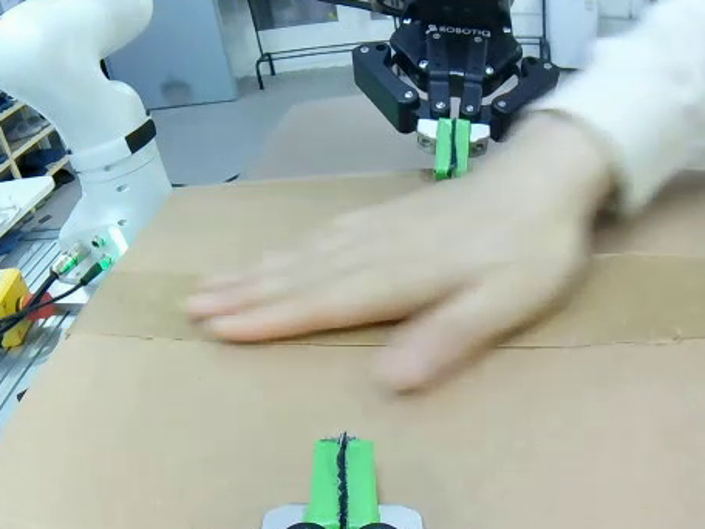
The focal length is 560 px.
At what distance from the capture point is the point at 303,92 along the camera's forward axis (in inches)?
140.68

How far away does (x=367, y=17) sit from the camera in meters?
3.669

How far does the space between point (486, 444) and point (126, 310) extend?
0.561 ft

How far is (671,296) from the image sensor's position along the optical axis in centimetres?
20.3

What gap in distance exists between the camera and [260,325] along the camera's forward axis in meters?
0.213

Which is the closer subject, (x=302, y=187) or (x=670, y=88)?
(x=670, y=88)

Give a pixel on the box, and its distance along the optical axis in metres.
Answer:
[684, 520], 0.126 metres

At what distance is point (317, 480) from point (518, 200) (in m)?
0.136

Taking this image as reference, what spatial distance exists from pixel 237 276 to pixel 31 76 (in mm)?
418

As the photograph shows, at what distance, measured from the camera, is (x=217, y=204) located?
322 mm

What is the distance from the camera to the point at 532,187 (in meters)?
0.213

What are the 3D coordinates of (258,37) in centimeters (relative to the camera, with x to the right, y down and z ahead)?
(-65.4, -166.0, 382.3)

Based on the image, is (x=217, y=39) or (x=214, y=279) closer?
(x=214, y=279)

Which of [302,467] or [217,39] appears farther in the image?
[217,39]

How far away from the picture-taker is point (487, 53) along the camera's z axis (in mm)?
302

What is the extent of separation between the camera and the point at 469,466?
15.6 cm

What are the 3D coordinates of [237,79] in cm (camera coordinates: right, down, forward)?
(-81.8, -136.0, 388.6)

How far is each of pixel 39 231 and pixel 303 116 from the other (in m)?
0.536
